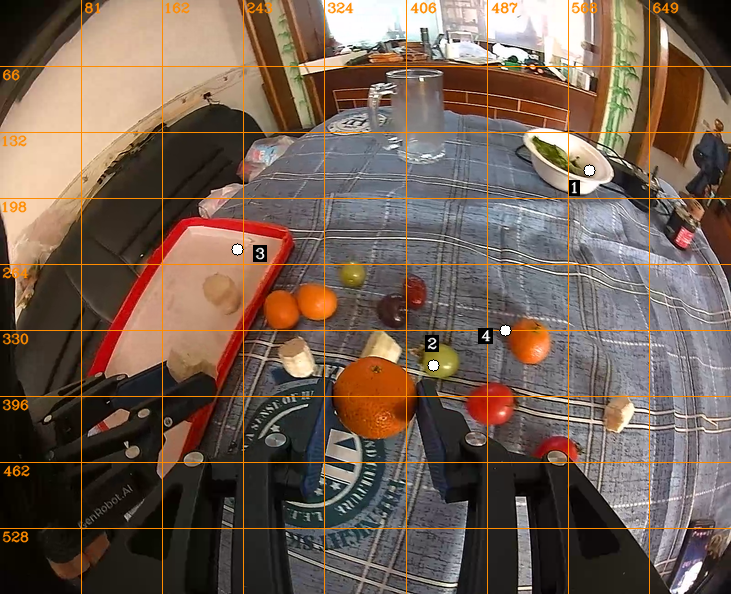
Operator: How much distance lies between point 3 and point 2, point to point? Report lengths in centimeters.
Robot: 27.8
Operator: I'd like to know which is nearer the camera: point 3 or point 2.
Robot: point 2
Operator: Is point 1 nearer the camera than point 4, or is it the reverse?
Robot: point 4
